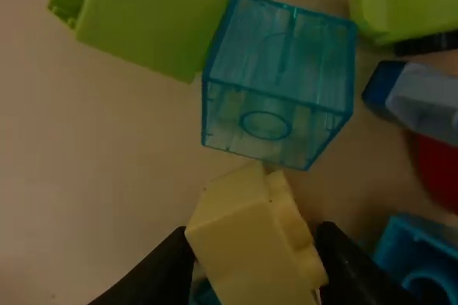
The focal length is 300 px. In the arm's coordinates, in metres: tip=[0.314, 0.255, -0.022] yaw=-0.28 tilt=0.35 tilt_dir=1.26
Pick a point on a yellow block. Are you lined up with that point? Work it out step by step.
Yellow block: at (252, 254)
Going straight down, the gripper lands at: (256, 241)
Error right in the picture ≈ -0.001 m
Error up in the picture ≈ 0.011 m (as if seen from straight overhead; perspective puts the point's pixel below the landing spot)
Picture right, in the arm's axes = (cos(yaw), sin(yaw)) = (cos(-0.28), sin(-0.28)) = (0.961, -0.276)
Picture up, in the arm's axes = (-sin(yaw), cos(yaw)) = (0.276, 0.961)
Move = error right × picture right + error up × picture up = -0.001 × (0.961, -0.276) + 0.011 × (0.276, 0.961) = (0.002, 0.011) m
Target = tip + move = (0.314, 0.255) + (0.002, 0.011) = (0.316, 0.266) m
Length of the move = √(0.002² + 0.011²) = 0.011 m
Lined up (within 0.02 m)? 0.011 < 0.02, so yes
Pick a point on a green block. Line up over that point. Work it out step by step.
Green block: at (156, 8)
Going straight down, the gripper lands at: (256, 241)
Error right in the picture ≈ -0.022 m
Error up in the picture ≈ 0.065 m
Picture right, in the arm's axes = (cos(yaw), sin(yaw)) = (cos(-0.28), sin(-0.28)) = (0.961, -0.276)
Picture up, in the arm's axes = (-sin(yaw), cos(yaw)) = (0.276, 0.961)
Move = error right × picture right + error up × picture up = -0.022 × (0.961, -0.276) + 0.065 × (0.276, 0.961) = (-0.003, 0.069) m
Target = tip + move = (0.314, 0.255) + (-0.003, 0.069) = (0.311, 0.324) m
Length of the move = √((-0.003)² + 0.069²) = 0.069 m
Lined up before moving (within 0.02 m)? 0.069 ≥ 0.02, so no
